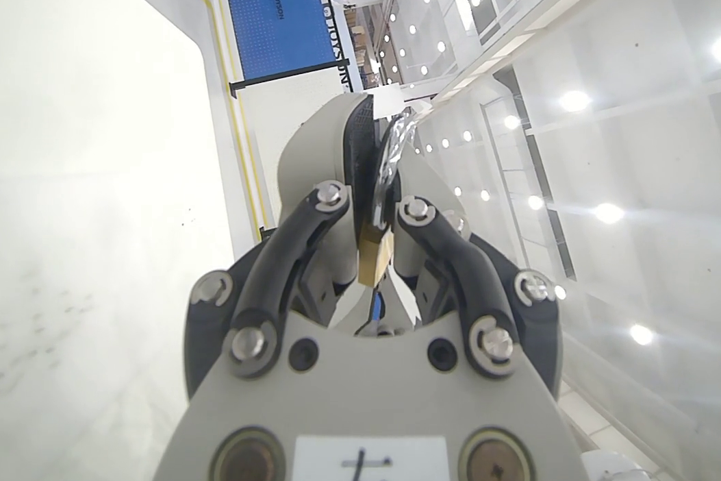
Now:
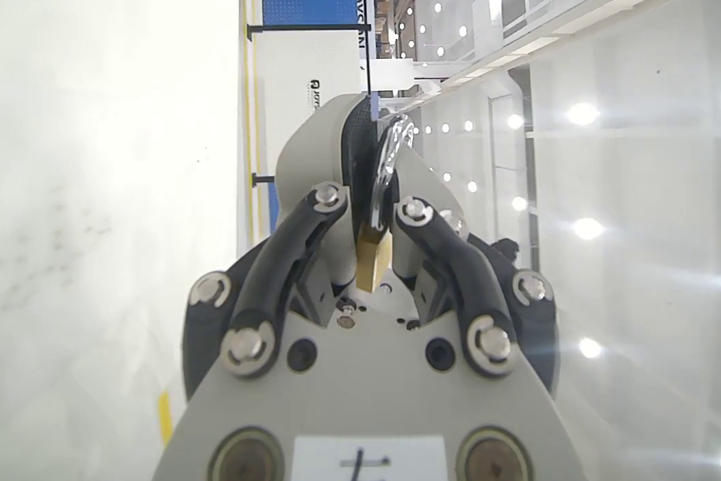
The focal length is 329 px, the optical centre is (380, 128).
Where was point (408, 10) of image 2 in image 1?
[385, 38]
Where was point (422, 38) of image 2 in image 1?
[404, 61]
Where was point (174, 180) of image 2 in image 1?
[157, 247]
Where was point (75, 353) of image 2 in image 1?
[74, 434]
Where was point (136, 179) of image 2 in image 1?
[115, 252]
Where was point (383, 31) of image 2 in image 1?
[365, 63]
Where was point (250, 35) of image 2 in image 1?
[234, 92]
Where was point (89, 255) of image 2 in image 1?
[73, 334]
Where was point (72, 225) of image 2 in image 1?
[52, 306]
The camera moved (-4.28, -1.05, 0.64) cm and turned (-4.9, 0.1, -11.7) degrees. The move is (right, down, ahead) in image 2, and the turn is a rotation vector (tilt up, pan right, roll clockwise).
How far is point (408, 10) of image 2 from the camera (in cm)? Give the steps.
Same point in image 1: (385, 38)
Lens distortion: small
With the camera's turn undone = (385, 38) rotated by (4.9, -0.1, 11.7) degrees = (406, 10)
Shift in x = 406 - 408 = -2 px, too small to triangulate
Depth by eye ~ 854.5 cm
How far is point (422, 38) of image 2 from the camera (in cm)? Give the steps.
Same point in image 1: (404, 61)
Lens distortion: small
With the camera's turn undone = (404, 61) rotated by (4.9, -0.1, 11.7) degrees = (420, 38)
Shift in x = 420 - 422 = -2 px, too small to triangulate
Depth by eye ~ 792.3 cm
